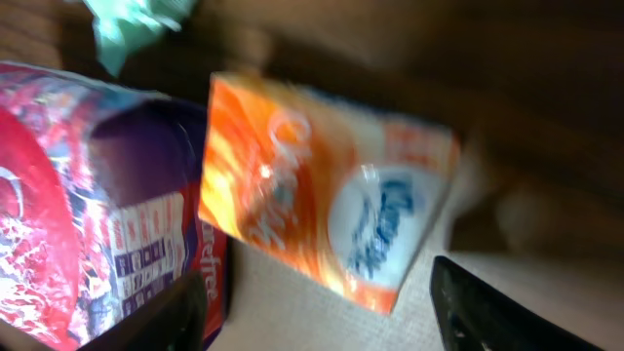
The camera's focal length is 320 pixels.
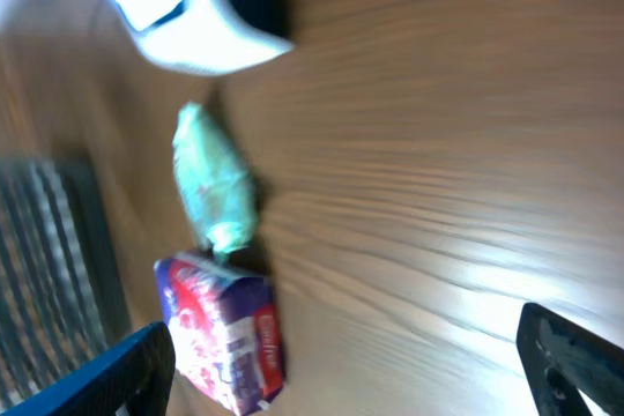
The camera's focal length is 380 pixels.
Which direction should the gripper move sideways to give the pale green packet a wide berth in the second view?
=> Right
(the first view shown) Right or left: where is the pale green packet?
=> Left
